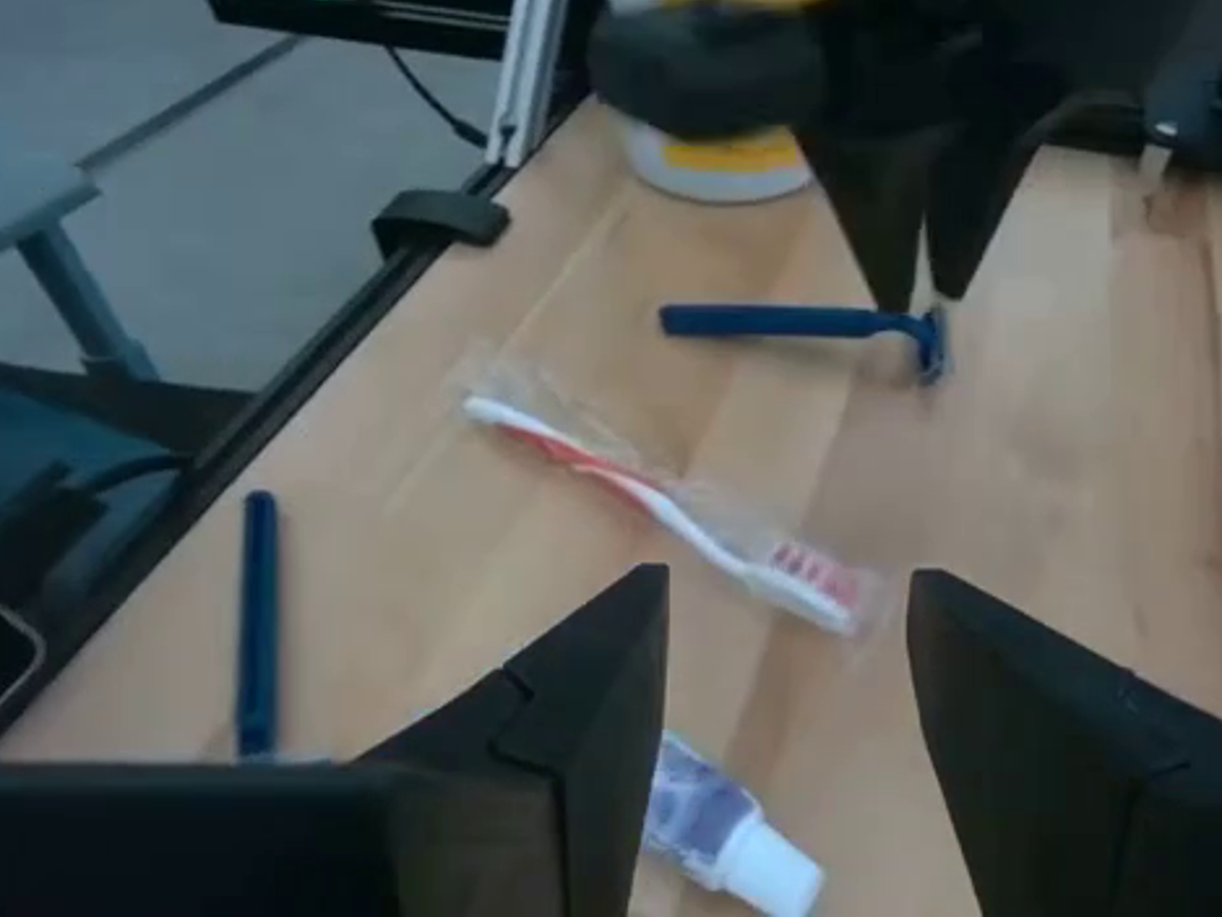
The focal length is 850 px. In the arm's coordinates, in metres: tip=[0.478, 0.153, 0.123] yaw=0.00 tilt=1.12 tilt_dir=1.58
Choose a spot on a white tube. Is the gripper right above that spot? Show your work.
White tube: at (712, 832)
Where the gripper would land: (776, 877)
Gap right in the picture: about -0.015 m
Gap up in the picture: about 0.009 m
Picture right, in the arm's axes = (cos(yaw), sin(yaw)) = (cos(0.00), sin(0.00)) = (1.000, 0.000)
Picture up, in the arm's axes = (-sin(yaw), cos(yaw)) = (0.000, 1.000)
Move = gap right * picture right + gap up * picture up = -0.015 * (1.000, 0.000) + 0.009 * (0.000, 1.000) = (-0.015, 0.009) m
Target = tip + move = (0.478, 0.153) + (-0.015, 0.009) = (0.463, 0.162) m
Distance to move = sqrt((-0.015)^2 + 0.009^2) = 0.017 m
Lined up (within 0.02 m)? 0.017 < 0.02, so yes
